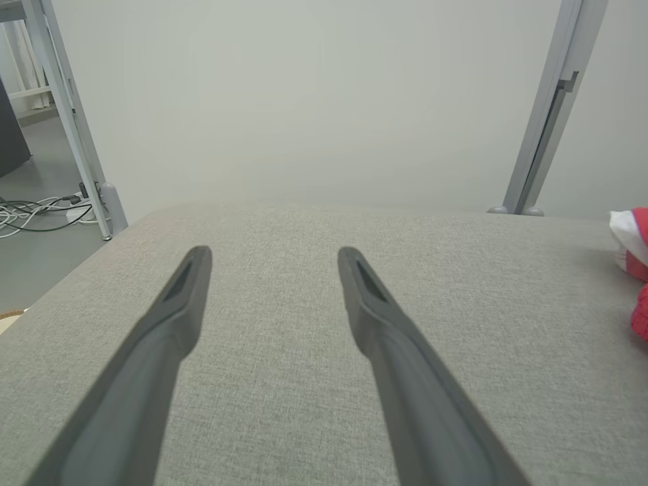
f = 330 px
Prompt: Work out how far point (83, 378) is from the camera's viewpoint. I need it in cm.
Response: ~22.2 cm

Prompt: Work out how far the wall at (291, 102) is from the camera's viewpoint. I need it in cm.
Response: ~66.4 cm

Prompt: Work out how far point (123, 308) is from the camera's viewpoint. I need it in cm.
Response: ~28.3 cm

